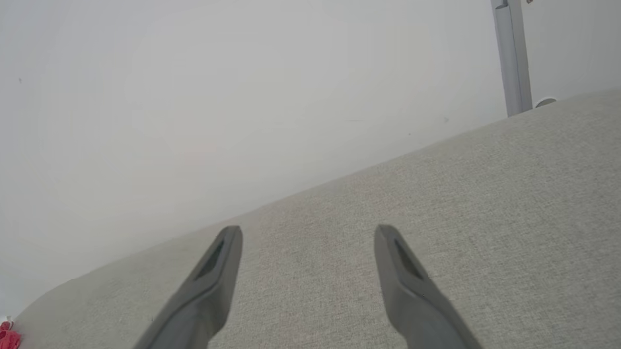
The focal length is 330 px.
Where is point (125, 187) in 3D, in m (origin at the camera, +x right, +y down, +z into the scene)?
(-0.374, 0.026, 0.655)

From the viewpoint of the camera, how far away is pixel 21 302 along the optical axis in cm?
81.0

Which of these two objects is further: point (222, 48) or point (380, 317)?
point (222, 48)

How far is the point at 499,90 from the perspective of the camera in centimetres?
57.4

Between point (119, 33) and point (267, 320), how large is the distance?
515mm

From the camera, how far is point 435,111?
593 mm

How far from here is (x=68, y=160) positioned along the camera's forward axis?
627mm

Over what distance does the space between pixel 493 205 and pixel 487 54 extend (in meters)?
0.365

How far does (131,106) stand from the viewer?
0.582m

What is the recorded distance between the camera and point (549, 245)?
0.241m

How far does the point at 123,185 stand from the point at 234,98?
300mm

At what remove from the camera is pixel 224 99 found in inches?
22.83

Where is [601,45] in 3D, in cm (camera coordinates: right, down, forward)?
(51.9, -23.0, 58.7)

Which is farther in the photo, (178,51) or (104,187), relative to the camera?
(104,187)

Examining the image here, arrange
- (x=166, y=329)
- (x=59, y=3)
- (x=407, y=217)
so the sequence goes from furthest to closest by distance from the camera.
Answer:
1. (x=59, y=3)
2. (x=407, y=217)
3. (x=166, y=329)

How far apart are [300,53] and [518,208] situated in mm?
402

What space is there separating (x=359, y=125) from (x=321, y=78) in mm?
108

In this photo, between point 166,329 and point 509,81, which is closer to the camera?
point 166,329

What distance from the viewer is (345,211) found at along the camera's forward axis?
14.87 inches

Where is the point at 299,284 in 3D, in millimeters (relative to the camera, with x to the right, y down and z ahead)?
(-10, 103, 306)

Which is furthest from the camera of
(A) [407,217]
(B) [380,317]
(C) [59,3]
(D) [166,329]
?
(C) [59,3]

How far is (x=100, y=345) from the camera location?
36.0 centimetres

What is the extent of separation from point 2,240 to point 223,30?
0.715 metres
